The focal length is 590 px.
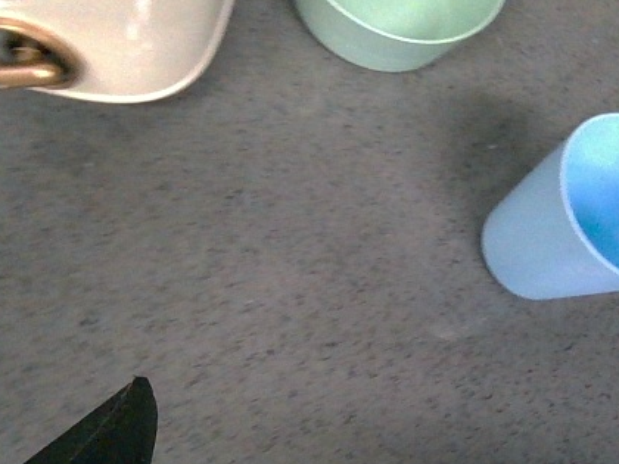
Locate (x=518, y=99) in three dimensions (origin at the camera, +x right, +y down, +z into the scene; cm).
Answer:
(12.7, -8.0, 35.8)

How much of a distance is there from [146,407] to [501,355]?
0.238 m

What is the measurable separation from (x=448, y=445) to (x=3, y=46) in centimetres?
25.3

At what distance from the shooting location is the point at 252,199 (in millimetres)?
291

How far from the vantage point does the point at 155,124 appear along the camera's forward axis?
0.956ft

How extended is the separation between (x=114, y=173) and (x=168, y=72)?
5.3 cm

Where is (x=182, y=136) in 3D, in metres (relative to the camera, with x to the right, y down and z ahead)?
(-0.062, -0.046, 0.293)

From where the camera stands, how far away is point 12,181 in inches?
10.41

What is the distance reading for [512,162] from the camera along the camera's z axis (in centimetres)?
34.0

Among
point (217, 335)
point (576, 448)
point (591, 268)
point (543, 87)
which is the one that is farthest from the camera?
point (543, 87)

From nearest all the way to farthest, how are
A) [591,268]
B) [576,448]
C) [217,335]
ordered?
[591,268] < [217,335] < [576,448]

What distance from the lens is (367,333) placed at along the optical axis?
28.1cm

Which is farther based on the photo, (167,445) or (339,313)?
(339,313)

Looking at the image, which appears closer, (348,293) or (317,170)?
(348,293)

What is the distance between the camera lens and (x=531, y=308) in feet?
1.012

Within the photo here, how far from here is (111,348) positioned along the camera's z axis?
250mm

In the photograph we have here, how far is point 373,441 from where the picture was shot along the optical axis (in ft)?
0.863

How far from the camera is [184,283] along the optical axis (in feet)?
0.878

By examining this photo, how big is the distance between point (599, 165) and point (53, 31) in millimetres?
247

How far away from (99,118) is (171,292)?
3.57 inches

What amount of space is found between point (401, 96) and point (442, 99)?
0.086 ft

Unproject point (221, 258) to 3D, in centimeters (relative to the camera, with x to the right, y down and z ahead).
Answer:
(-4.1, 1.3, 27.6)

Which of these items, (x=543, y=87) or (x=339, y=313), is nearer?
(x=339, y=313)
